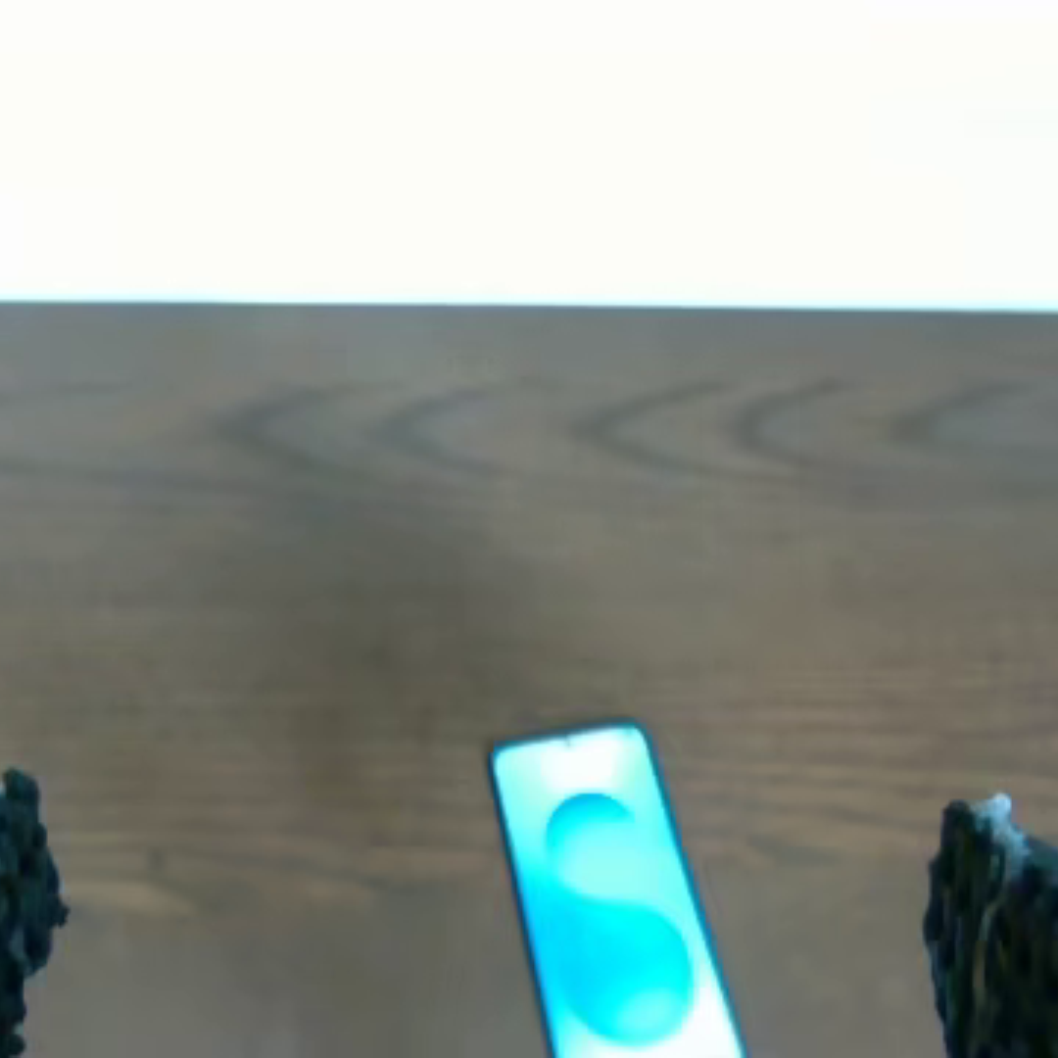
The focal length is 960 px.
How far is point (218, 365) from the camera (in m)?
0.544
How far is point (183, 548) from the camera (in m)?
0.477
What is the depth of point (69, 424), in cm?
51.0
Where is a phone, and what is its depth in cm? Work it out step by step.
Position in the image: (633, 997)
Edge pixels: (524, 927), (688, 882)
Size in the image = sqrt((688 - 524)^2 + (927 - 882)^2) = 170 px
True size ≈ 7.2 cm
Depth = focal length * true size / size in the image = 960 * 7.2 / 170 = 40.7 cm
